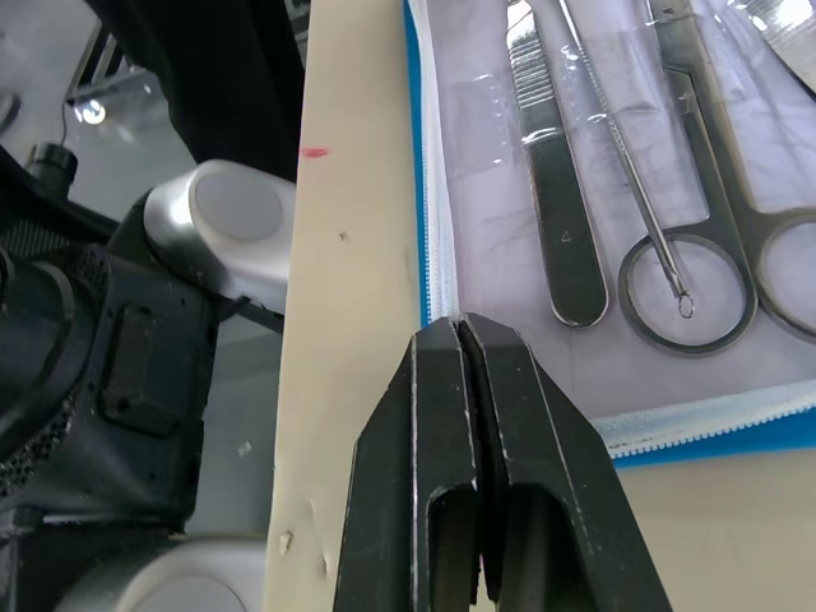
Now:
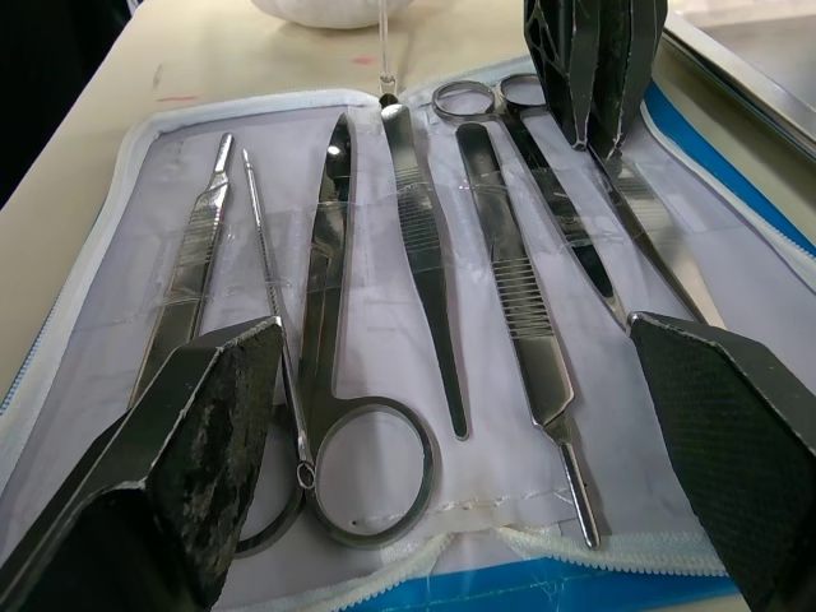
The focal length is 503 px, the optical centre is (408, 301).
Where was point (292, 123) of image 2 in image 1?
out of view
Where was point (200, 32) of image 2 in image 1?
out of view
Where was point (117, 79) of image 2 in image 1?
out of view
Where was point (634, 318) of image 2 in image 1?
out of view
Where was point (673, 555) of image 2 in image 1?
out of view
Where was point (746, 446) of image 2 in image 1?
on the gripper
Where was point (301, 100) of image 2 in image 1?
out of view
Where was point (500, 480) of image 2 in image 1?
out of view
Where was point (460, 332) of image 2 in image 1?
out of view
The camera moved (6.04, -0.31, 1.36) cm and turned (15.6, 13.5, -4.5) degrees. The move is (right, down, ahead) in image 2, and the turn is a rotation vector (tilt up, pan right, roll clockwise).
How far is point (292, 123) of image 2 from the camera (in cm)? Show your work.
Same point in image 1: out of view, so can't triangulate
Depth ≈ 18.0 cm
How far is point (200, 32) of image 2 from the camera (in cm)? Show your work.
Same point in image 1: out of view, so can't triangulate
Depth ≈ 26.7 cm
